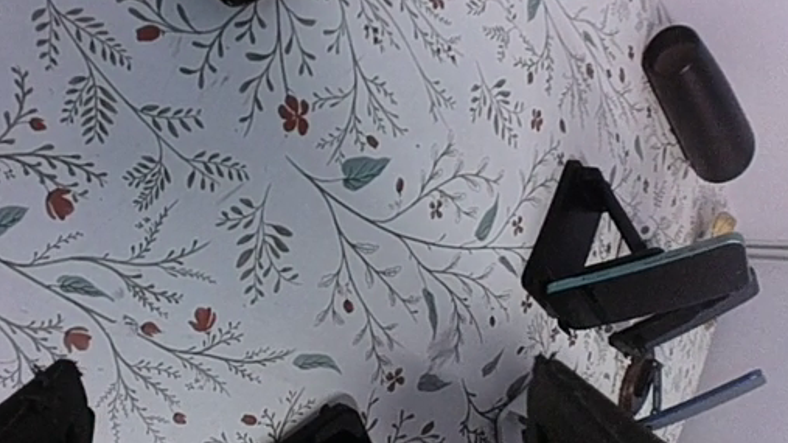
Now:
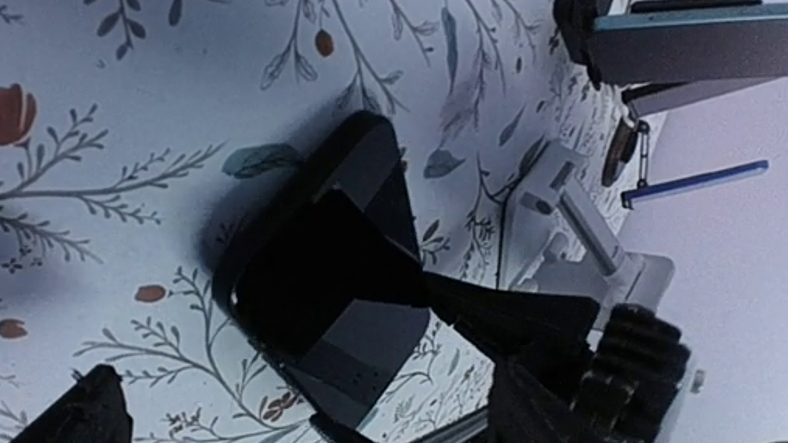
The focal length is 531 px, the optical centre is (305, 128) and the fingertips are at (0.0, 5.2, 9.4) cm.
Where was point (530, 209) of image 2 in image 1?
[517, 426]
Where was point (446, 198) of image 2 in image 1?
[438, 407]
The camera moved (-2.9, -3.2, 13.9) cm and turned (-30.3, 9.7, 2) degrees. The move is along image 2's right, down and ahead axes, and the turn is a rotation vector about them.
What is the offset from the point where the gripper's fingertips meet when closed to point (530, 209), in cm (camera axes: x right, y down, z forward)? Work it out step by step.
Same point in image 1: (517, 426)
Lens distortion: too large to triangulate
Estimated depth ~ 28.4 cm
Right of the camera ~ 12.9 cm
Down from the camera ~ 4.6 cm
From the fingertips = (right, down, depth) - fingertips = (12.9, 4.6, 28.4) - (0.0, 5.2, 9.4) = (12.9, -0.6, 19.0) cm
Is that point where the fingertips would close? no
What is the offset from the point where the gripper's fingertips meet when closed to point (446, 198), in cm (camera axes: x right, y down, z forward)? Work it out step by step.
Same point in image 1: (438, 407)
Lens distortion: too large to triangulate
Estimated depth ~ 22.0 cm
Right of the camera ~ 6.0 cm
Down from the camera ~ 3.0 cm
From the fingertips = (right, down, depth) - fingertips = (6.0, 3.0, 22.0) - (0.0, 5.2, 9.4) = (6.0, -2.2, 12.6) cm
Is that point where the fingertips would close? no
